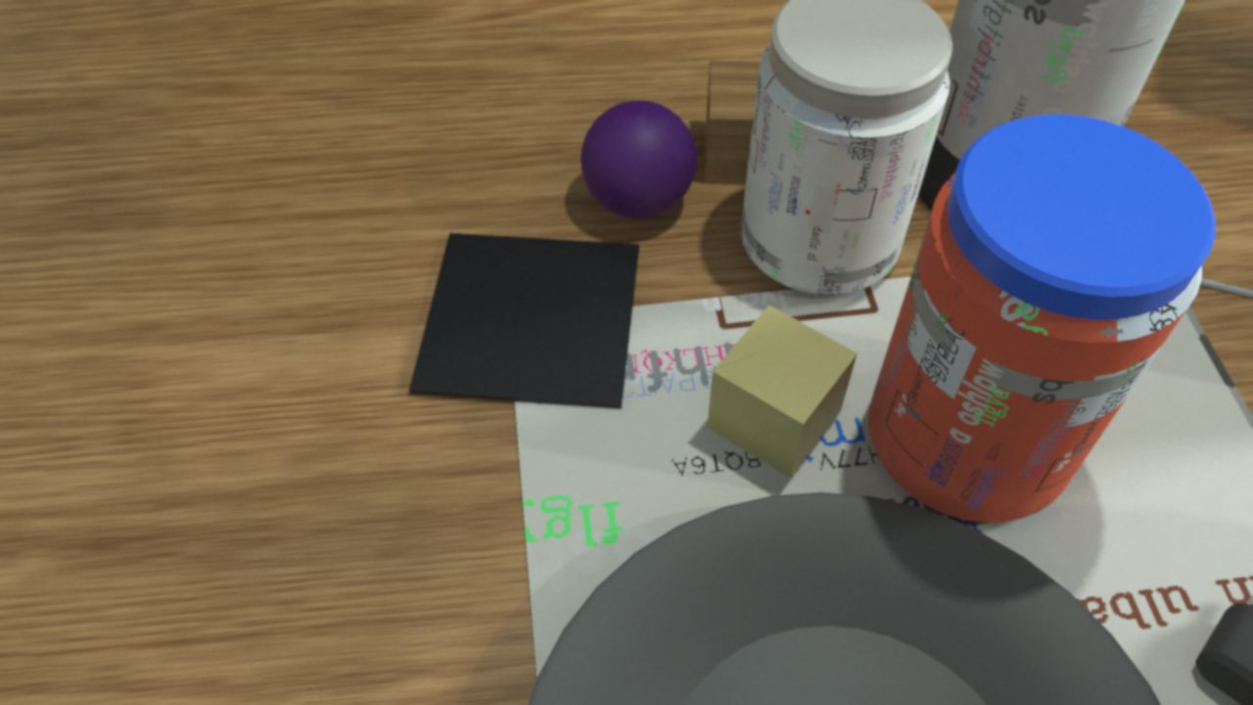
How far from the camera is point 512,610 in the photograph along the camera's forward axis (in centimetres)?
40.4

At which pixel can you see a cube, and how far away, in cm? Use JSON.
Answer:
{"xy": [779, 390], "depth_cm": 41.1}

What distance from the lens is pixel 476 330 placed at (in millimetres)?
479

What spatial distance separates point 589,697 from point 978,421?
168mm

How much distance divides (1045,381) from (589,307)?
215mm

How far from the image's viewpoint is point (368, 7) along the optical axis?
631 millimetres

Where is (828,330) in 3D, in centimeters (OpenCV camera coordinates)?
(9.3, -1.0, 48.1)

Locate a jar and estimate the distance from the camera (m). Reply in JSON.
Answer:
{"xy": [842, 138], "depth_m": 0.411}

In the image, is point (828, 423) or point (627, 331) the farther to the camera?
point (627, 331)

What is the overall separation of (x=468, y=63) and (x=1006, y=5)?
0.302 m

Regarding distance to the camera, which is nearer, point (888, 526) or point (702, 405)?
point (888, 526)

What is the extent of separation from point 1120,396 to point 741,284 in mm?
189

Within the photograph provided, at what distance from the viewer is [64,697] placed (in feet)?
1.264

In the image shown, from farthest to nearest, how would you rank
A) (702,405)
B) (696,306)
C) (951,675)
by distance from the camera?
(696,306), (702,405), (951,675)

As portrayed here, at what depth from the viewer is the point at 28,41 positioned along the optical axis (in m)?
0.614

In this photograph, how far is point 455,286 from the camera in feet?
1.623

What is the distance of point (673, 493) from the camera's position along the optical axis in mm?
432

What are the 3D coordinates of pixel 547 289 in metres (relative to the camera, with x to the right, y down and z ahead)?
(-0.037, -0.030, 0.493)

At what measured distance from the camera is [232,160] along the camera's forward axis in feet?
1.816
